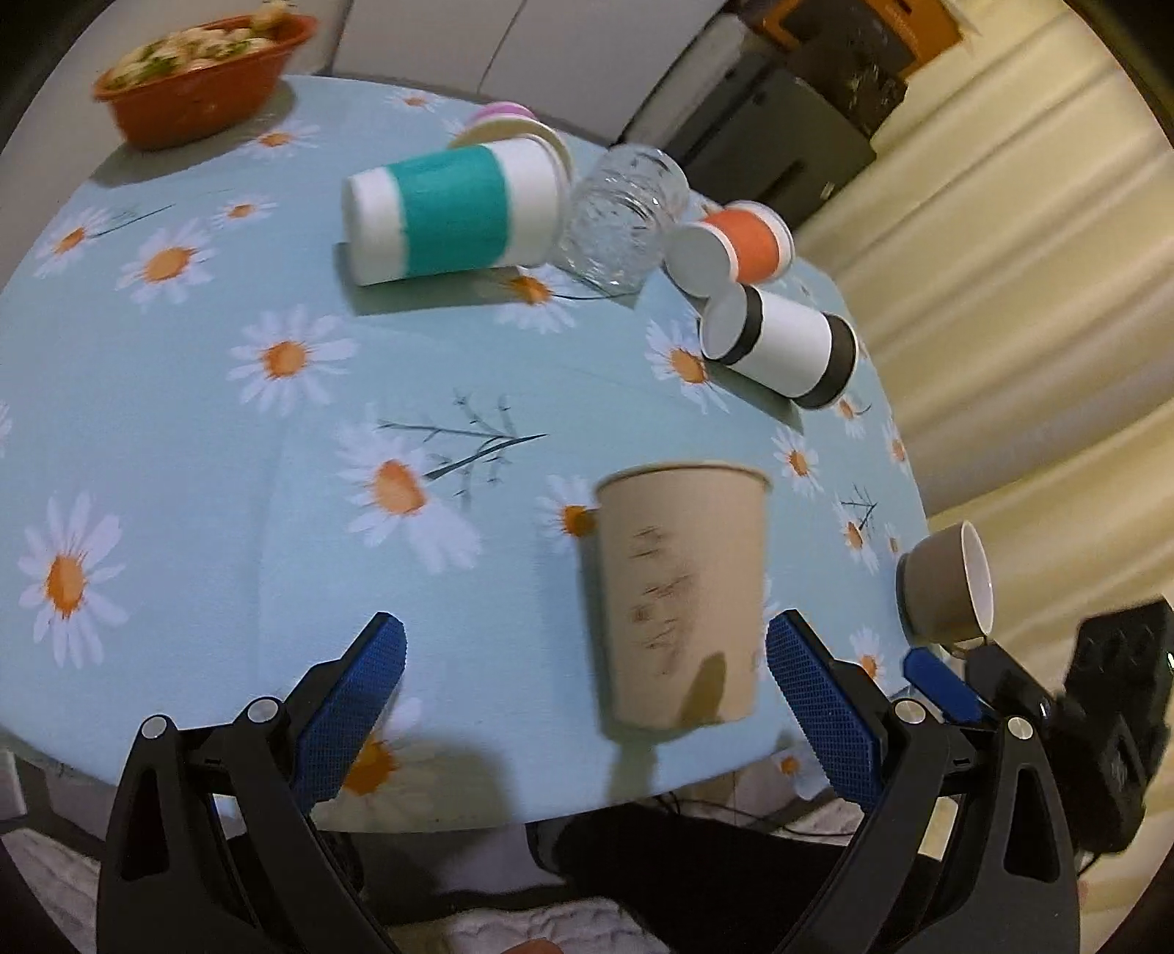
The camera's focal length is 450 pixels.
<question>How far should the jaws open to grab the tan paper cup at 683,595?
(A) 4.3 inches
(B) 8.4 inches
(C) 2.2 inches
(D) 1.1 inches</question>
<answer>C</answer>
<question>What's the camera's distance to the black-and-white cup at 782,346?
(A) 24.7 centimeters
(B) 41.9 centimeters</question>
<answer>A</answer>
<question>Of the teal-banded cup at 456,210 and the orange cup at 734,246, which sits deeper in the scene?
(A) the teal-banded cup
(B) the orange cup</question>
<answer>B</answer>
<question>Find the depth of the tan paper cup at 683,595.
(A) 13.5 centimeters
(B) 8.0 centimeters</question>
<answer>A</answer>
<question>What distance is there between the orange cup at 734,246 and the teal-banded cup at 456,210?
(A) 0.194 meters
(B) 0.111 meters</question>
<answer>A</answer>
